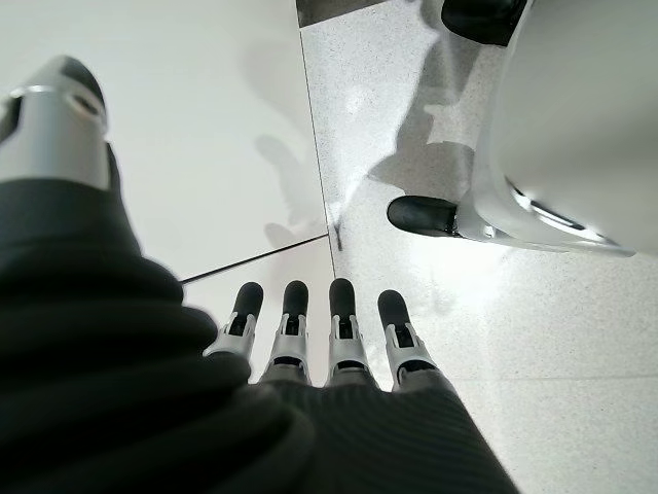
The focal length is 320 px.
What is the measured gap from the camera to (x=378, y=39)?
0.570 metres

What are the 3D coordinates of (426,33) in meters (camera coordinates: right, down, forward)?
(0.201, -0.330, 0.561)

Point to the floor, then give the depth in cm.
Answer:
(514,298), 56.2 cm

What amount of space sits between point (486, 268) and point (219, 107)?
0.516 meters

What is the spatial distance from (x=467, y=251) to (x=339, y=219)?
22.7 cm

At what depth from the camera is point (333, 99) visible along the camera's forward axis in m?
0.585

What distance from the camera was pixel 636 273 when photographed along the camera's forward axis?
0.530m

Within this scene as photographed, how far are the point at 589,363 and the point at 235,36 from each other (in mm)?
708

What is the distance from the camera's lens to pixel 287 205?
37.7 centimetres

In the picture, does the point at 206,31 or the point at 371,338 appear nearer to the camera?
the point at 206,31

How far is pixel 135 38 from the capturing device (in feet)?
0.574

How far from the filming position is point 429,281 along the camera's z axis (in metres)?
0.577

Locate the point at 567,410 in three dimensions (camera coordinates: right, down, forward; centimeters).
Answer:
(43.6, 30.5, 55.8)

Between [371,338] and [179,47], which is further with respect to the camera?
[371,338]

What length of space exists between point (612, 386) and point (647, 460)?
0.138 meters

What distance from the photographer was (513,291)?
562 mm

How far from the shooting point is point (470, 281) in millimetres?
570
